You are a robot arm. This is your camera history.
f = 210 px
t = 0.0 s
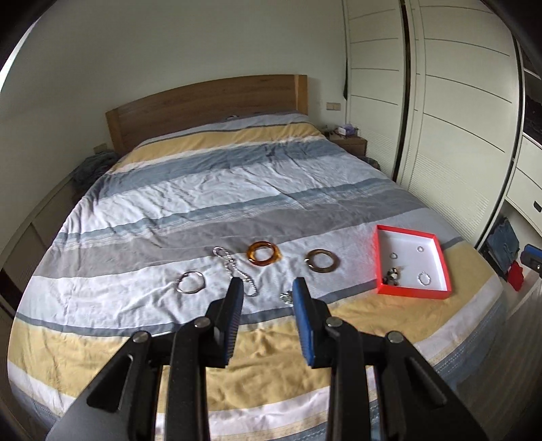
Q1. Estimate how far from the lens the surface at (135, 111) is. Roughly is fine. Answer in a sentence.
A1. The surface at (135, 111) sits about 132 centimetres away.

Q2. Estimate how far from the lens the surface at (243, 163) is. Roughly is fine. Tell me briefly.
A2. About 103 centimetres.

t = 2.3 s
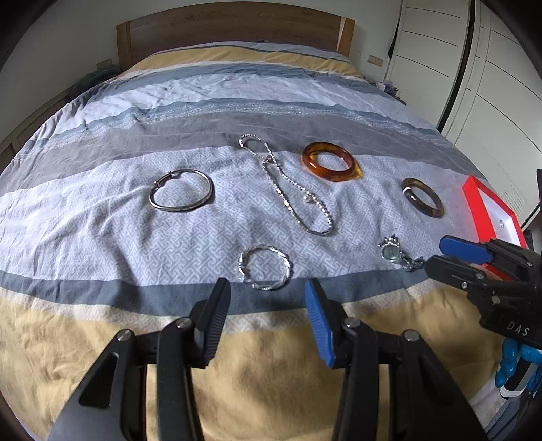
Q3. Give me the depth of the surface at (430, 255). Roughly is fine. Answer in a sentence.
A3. The surface at (430, 255) sits about 18 centimetres away.

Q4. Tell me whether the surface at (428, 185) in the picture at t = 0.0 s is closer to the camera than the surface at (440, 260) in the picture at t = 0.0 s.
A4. no

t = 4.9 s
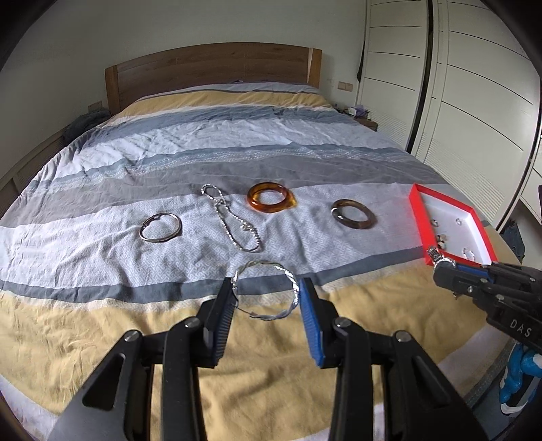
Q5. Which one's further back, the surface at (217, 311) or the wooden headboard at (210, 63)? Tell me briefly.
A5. Farther: the wooden headboard at (210, 63)

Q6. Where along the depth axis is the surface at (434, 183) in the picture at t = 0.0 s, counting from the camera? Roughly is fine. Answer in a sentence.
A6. It's 110 centimetres away.

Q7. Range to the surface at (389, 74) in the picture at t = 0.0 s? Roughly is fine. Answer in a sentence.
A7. The camera is 111 centimetres from the surface at (389, 74) in the picture at t = 0.0 s.

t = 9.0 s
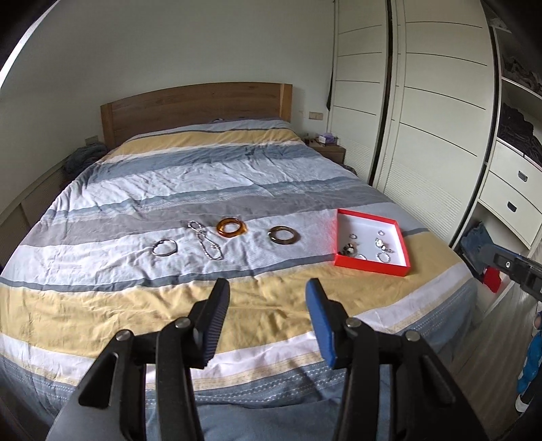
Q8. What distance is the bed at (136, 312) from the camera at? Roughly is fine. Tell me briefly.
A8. Estimated at 33 centimetres.

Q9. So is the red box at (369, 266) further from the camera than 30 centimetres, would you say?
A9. yes

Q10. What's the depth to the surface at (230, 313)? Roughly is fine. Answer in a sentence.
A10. It's about 36 centimetres away.

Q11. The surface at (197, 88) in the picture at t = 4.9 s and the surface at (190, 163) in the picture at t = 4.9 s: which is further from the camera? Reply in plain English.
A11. Probably the surface at (197, 88) in the picture at t = 4.9 s.

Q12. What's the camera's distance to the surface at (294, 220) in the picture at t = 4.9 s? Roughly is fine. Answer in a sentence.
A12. I'd estimate 32 centimetres.

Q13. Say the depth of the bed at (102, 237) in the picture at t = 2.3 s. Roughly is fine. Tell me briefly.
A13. Close to 15 centimetres.

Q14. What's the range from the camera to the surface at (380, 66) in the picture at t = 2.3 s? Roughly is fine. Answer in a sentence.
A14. It's about 129 centimetres away.

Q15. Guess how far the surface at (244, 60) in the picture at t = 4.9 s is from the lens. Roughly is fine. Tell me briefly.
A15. 125 centimetres, roughly.

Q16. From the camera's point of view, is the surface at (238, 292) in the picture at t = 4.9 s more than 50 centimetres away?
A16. no

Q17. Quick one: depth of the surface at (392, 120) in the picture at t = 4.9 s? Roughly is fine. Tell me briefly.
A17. Estimated at 134 centimetres.

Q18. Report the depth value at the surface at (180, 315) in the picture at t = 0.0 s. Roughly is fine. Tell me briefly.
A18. 38 centimetres from the camera.

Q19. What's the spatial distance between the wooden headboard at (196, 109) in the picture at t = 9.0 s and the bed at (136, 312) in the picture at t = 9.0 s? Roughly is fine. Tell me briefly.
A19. Looks like 178 centimetres.

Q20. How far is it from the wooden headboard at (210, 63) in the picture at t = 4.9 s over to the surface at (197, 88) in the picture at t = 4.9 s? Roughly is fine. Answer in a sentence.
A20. The distance is about 36 centimetres.

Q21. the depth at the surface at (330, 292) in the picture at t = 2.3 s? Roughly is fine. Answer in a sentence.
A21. It's roughly 15 centimetres from the lens.

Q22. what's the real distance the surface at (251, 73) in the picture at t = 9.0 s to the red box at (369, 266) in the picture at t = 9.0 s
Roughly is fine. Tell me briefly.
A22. About 194 centimetres, straight-line.

